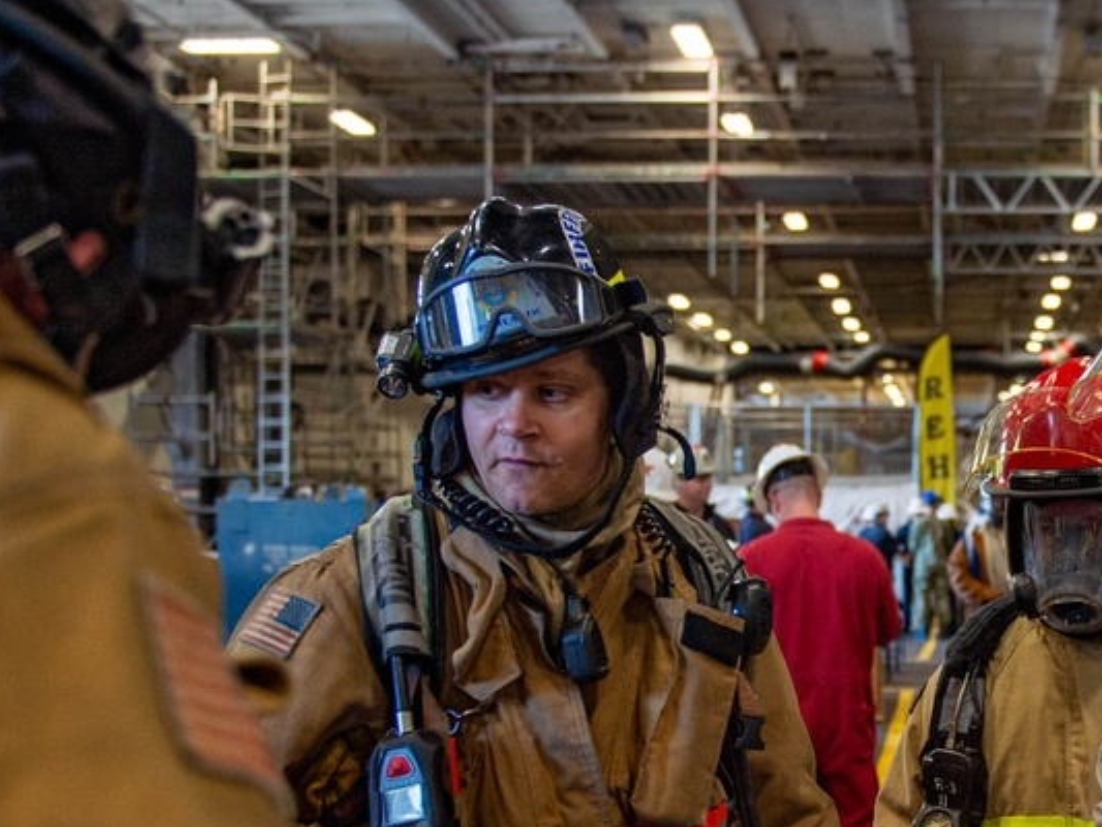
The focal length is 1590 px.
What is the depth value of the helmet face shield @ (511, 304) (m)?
1.703 m
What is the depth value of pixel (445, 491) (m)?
1.726 m
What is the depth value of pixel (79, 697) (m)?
0.715 m
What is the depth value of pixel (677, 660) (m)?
1.723 m
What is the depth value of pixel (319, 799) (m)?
1.593 m
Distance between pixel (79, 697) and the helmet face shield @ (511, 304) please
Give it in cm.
104.6 cm
